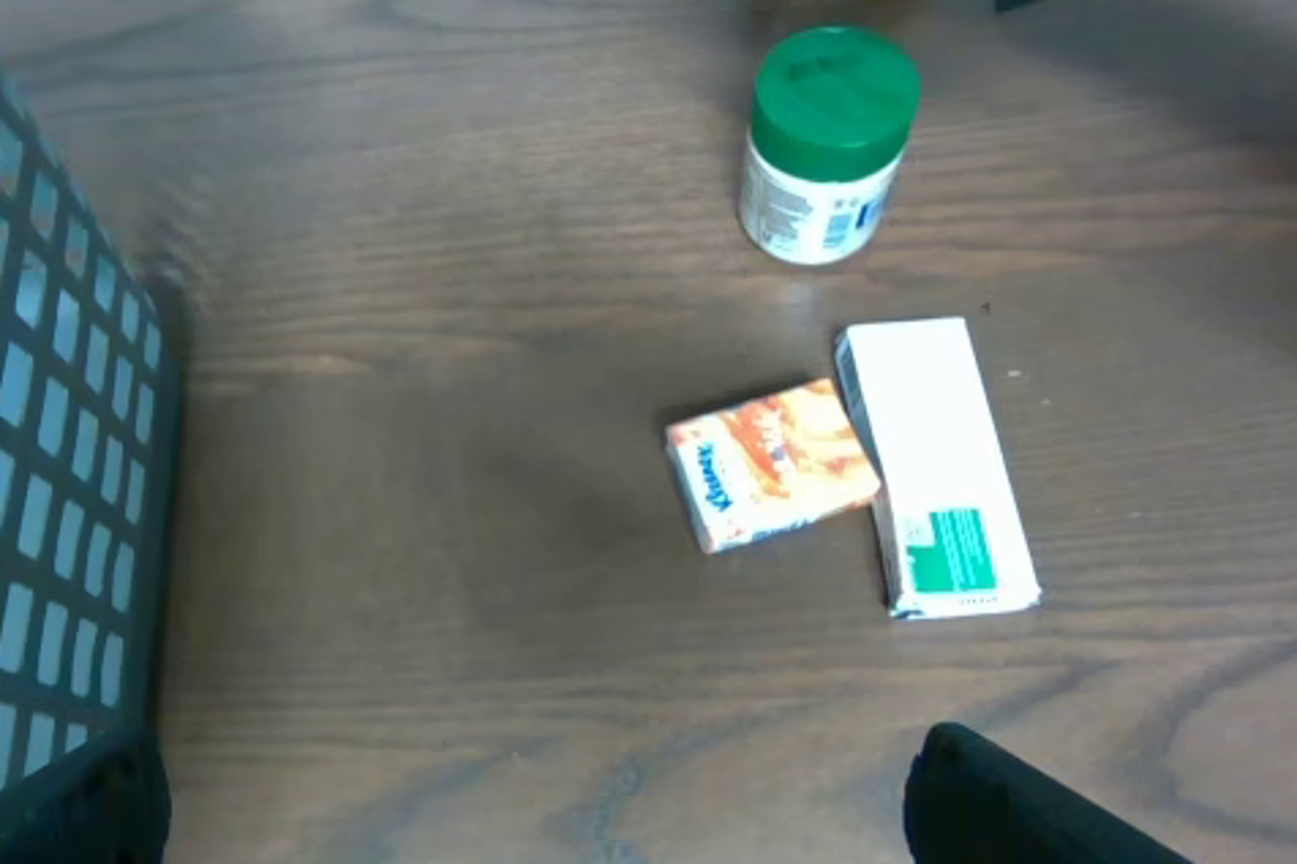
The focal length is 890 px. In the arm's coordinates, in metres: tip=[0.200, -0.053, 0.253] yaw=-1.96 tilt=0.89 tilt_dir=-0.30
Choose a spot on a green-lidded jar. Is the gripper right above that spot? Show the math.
Green-lidded jar: at (840, 80)
Spot straight below the gripper: (602, 838)
Error right in the image ≈ 0.107 m
Error up in the image ≈ 0.288 m
Image right, in the arm's axes = (cos(yaw), sin(yaw)) = (cos(-1.96), sin(-1.96)) = (-0.379, -0.925)
Image up, in the arm's axes = (-sin(yaw), cos(yaw)) = (0.925, -0.379)
Move = error right × image right + error up × image up = 0.107 × (-0.379, -0.925) + 0.288 × (0.925, -0.379) = (0.226, -0.208) m
Target = tip + move = (0.200, -0.053) + (0.226, -0.208) = (0.426, -0.261) m
Length of the move = √(0.226² + (-0.208)²) = 0.307 m
Lined up (within 0.02 m)? 0.307 ≥ 0.02, so no
